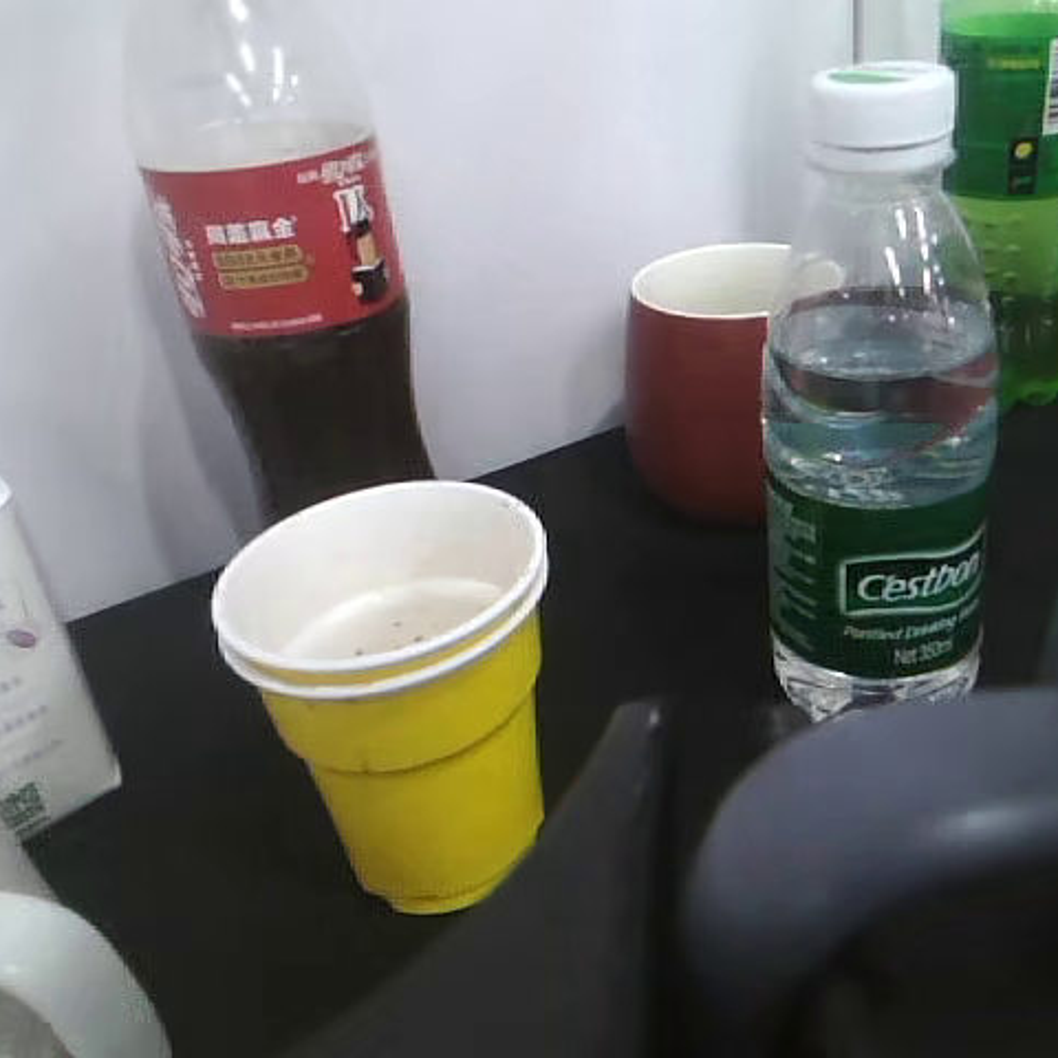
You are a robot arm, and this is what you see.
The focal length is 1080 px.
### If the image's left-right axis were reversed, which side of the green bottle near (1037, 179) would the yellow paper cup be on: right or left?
Right

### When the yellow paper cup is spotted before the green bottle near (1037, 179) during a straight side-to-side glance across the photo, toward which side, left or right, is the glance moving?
Right

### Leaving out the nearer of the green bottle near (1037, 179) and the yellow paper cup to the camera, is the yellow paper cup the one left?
No

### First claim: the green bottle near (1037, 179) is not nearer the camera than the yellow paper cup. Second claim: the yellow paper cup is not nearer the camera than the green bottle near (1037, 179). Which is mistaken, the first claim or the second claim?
The second claim

